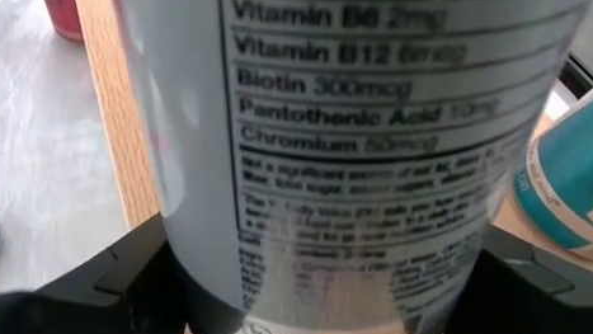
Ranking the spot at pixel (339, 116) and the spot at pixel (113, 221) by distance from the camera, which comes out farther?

The spot at pixel (113, 221)

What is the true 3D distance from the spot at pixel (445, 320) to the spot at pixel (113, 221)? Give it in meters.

Approximately 0.258 metres

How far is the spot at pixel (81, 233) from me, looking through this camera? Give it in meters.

Approximately 0.274 metres

